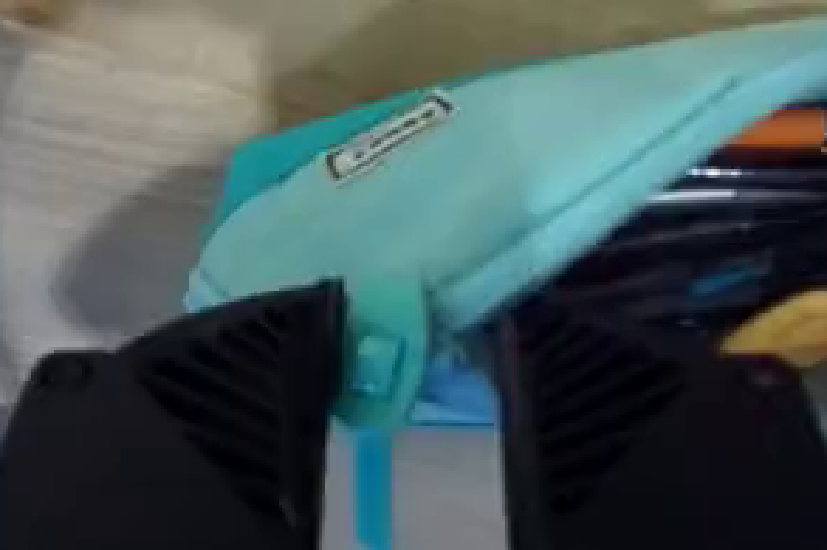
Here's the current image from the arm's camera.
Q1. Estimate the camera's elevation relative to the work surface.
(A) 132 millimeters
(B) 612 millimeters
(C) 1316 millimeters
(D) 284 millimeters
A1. (D) 284 millimeters

